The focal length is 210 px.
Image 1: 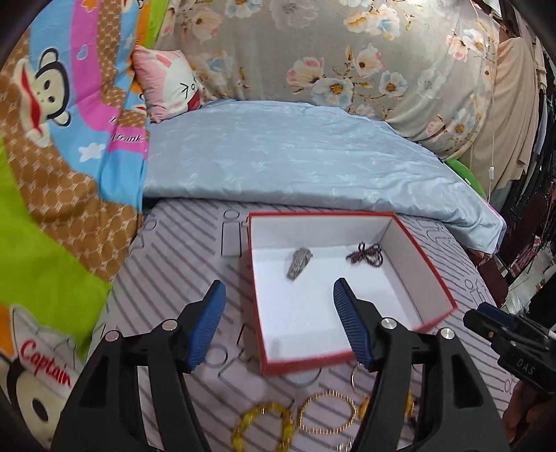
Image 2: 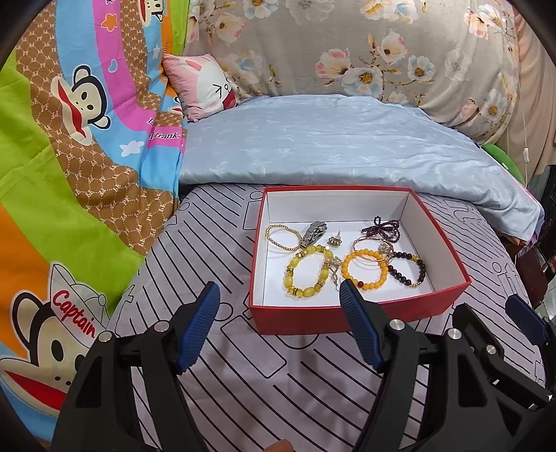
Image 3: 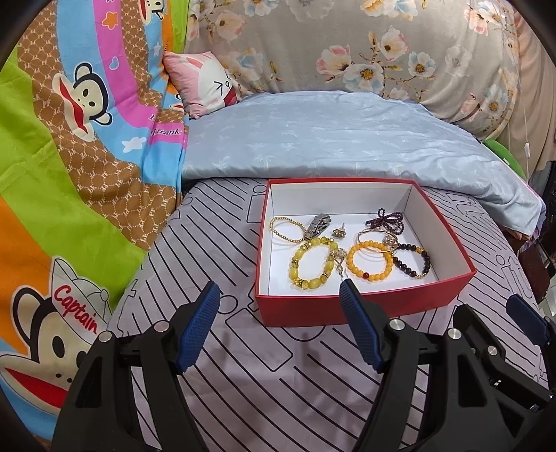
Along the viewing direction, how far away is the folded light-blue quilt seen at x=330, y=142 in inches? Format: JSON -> {"answer_in": 18}
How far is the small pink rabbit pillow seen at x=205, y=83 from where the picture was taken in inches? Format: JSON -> {"answer_in": 28}
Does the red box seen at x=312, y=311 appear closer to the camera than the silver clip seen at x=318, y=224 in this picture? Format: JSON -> {"answer": true}
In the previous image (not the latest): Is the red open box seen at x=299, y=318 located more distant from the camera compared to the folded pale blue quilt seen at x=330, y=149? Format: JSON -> {"answer": false}
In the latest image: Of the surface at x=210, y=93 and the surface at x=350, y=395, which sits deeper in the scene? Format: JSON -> {"answer": "surface at x=210, y=93"}
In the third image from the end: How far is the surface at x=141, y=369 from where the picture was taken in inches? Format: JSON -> {"answer_in": 6}
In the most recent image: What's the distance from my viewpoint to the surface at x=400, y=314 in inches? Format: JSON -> {"answer_in": 7}
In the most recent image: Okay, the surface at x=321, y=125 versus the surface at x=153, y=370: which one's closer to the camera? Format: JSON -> {"answer": "surface at x=153, y=370"}
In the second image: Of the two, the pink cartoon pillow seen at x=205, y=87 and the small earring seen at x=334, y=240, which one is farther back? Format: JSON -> {"answer": "pink cartoon pillow"}
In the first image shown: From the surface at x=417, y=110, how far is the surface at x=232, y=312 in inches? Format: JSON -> {"answer_in": 51}
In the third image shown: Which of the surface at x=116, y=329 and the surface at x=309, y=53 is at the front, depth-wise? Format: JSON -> {"answer": "surface at x=116, y=329"}
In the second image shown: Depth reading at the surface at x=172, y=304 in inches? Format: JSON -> {"answer_in": 9}
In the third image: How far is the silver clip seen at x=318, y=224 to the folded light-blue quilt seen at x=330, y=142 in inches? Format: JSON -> {"answer_in": 11}
